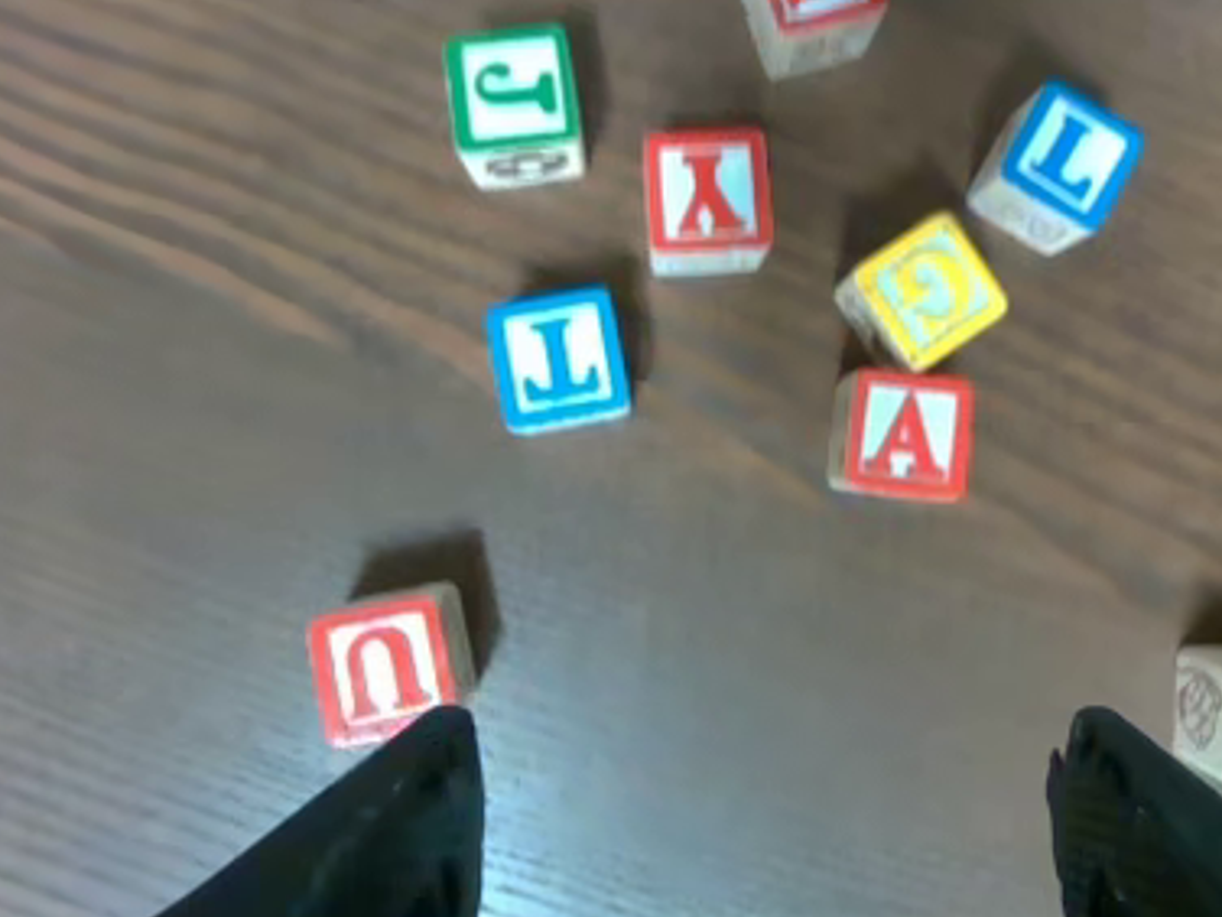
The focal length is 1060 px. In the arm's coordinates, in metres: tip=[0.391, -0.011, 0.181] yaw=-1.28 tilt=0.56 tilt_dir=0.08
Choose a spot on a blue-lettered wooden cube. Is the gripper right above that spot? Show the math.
Blue-lettered wooden cube: pixel (563, 382)
Going straight down, the gripper lands at: (666, 586)
Gap right in the picture ≈ -0.027 m
Gap up in the picture ≈ 0.051 m
Picture right, in the arm's axes = (cos(yaw), sin(yaw)) = (cos(-1.28), sin(-1.28)) = (0.287, -0.958)
Picture up, in the arm's axes = (-sin(yaw), cos(yaw)) = (0.958, 0.287)
Move = gap right × picture right + gap up × picture up = -0.027 × (0.287, -0.958) + 0.051 × (0.958, 0.287) = (0.041, 0.041) m
Target = tip + move = (0.391, -0.011) + (0.041, 0.041) = (0.432, 0.030) m
Distance to move = √(0.041² + 0.041²) = 0.058 m
Lined up (within 0.02 m)? 0.058 ≥ 0.02, so no
